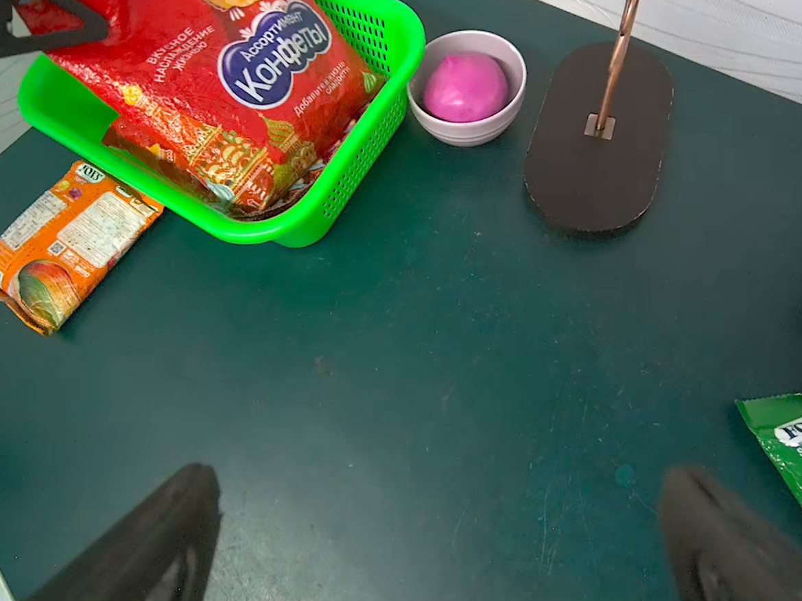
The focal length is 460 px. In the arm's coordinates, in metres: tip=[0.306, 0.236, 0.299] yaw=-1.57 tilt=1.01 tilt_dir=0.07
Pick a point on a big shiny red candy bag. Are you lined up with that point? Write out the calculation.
Big shiny red candy bag: pixel (221, 44)
Spot straight below the gripper: (472, 522)
Error right in the picture ≈ -0.201 m
Error up in the picture ≈ 0.333 m
Picture right, in the arm's axes = (cos(yaw), sin(yaw)) = (cos(-1.57), sin(-1.57)) = (0.001, -1.000)
Picture up, in the arm's axes = (-sin(yaw), cos(yaw)) = (1.000, 0.001)
Move = error right × picture right + error up × picture up = -0.201 × (0.001, -1.000) + 0.333 × (1.000, 0.001) = (0.333, 0.201) m
Goal = tip + move = (0.306, 0.236) + (0.333, 0.201) = (0.639, 0.437) m
Distance to move = √(0.333² + 0.201²) = 0.389 m
Lined up (within 0.02 m)? 0.389 ≥ 0.02, so no
